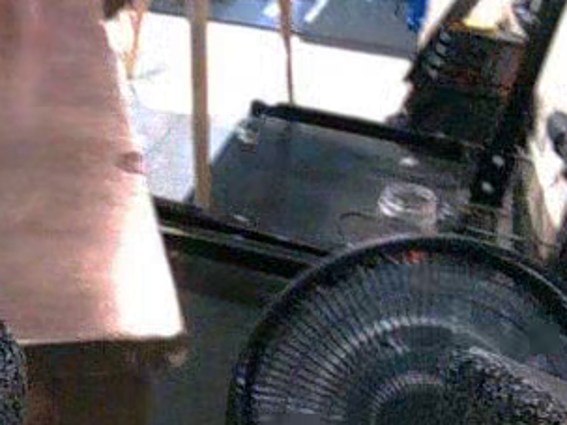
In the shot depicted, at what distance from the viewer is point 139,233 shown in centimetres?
40.7

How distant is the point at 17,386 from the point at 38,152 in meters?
0.407

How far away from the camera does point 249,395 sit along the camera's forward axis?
0.673 m

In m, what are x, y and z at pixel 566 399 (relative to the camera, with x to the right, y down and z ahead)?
(0.032, 0.021, 0.091)

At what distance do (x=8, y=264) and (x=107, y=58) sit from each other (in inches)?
14.01

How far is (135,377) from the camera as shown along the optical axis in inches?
13.45

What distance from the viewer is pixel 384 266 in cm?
66.6

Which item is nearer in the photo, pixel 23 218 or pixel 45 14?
pixel 23 218

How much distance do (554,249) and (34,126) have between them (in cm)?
67.4

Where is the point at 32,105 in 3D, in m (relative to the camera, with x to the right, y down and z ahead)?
(-0.187, -0.080, 0.563)

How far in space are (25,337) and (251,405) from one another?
39.0 centimetres

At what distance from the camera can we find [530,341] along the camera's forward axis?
0.671m

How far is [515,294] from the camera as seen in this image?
2.199 feet

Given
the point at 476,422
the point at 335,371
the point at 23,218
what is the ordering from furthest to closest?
the point at 335,371
the point at 23,218
the point at 476,422

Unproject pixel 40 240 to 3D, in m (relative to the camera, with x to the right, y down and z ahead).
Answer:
(-0.126, 0.014, 0.386)

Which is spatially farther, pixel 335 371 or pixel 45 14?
pixel 45 14

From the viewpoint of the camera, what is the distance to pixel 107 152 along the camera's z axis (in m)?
0.499

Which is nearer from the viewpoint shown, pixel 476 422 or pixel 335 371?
pixel 476 422

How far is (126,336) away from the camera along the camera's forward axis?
32.1cm

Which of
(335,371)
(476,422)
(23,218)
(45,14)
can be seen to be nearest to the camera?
(476,422)

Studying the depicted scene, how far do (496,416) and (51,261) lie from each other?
30.5cm

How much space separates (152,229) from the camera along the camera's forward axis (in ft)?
1.357

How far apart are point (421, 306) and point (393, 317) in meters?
0.025
